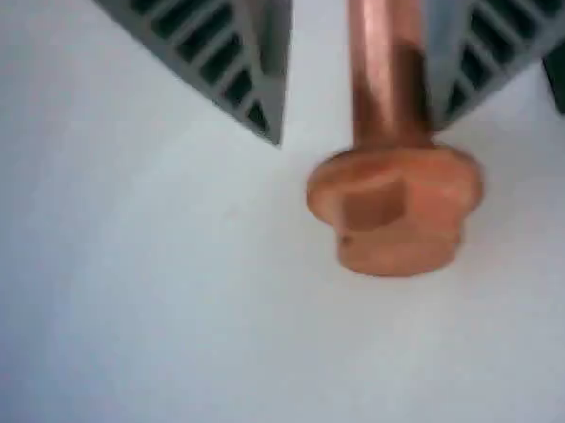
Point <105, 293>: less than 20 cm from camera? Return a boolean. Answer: True
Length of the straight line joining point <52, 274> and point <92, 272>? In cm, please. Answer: Approx. 1.2 cm
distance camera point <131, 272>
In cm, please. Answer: Approx. 13.8 cm
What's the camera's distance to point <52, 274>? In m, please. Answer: Approx. 0.135 m
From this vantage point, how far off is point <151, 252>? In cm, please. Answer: Approx. 13.7 cm
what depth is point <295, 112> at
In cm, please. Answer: Approx. 13.3 cm
